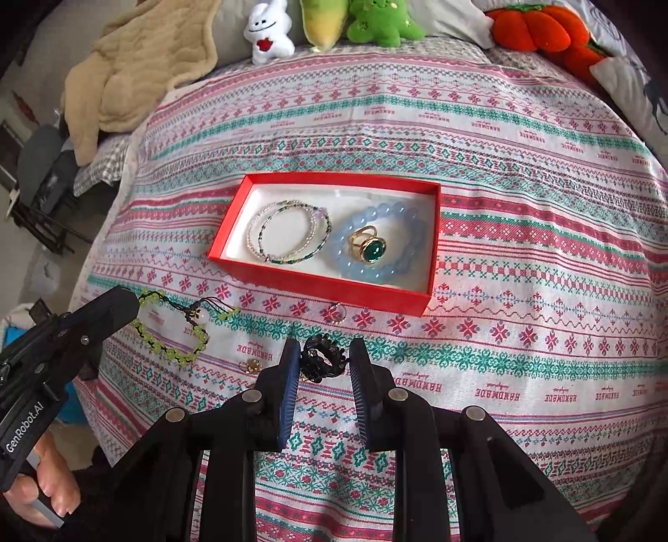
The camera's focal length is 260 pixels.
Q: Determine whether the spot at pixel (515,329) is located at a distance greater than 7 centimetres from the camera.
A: Yes
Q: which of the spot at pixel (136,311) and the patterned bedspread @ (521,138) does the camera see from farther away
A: patterned bedspread @ (521,138)
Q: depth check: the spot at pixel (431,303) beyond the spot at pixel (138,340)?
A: No
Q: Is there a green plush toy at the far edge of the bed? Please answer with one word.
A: Yes
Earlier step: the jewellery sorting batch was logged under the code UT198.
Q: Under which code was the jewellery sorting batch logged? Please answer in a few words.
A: Code UT198
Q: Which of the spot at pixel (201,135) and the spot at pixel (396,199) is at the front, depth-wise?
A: spot at pixel (396,199)
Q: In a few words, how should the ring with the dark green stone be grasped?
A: Gently, by its band
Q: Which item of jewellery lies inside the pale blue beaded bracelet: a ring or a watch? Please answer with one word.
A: Ring
